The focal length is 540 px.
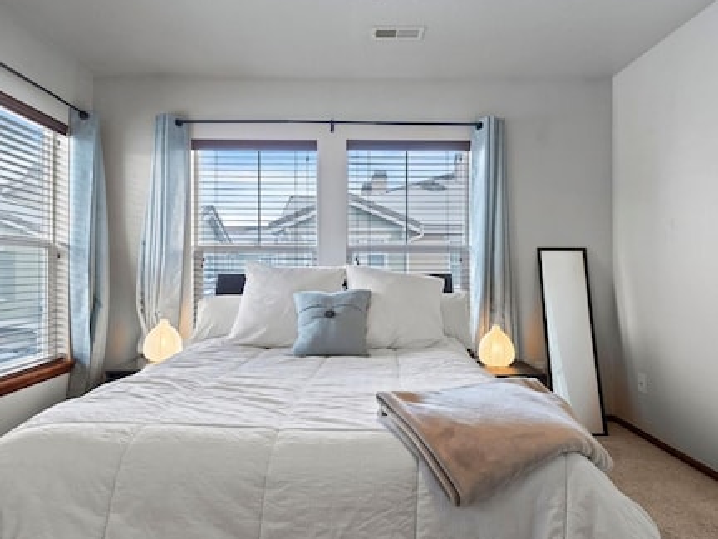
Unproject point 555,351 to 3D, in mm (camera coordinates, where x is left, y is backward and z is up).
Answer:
(-1334, -3583, -560)

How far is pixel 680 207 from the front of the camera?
3044 mm

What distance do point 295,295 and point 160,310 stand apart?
4.00 ft

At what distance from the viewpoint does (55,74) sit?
3.35m

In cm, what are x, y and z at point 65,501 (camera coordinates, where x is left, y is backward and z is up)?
(69, -125, -54)

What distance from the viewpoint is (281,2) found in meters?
2.78

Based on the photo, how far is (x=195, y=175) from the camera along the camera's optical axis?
12.5 feet

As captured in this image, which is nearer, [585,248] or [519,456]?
[519,456]

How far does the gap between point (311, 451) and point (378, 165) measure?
2812mm

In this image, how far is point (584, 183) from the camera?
3.78m

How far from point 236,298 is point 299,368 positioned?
3.76 feet

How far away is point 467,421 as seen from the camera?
1291 millimetres

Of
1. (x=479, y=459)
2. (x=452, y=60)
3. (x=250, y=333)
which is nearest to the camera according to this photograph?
(x=479, y=459)

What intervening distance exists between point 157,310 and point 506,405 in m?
2.81

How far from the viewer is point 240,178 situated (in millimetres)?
3826

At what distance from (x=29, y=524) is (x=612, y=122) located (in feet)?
12.9

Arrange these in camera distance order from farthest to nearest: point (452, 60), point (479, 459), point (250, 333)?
point (452, 60) → point (250, 333) → point (479, 459)

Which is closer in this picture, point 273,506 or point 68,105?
point 273,506

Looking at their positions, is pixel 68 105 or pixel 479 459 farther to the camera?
pixel 68 105

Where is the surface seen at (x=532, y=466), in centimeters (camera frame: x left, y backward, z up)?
(-39, -119, -45)

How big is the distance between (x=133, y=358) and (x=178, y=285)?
23.4 inches

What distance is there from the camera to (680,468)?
2.84 meters

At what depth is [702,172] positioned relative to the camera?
9.37 ft
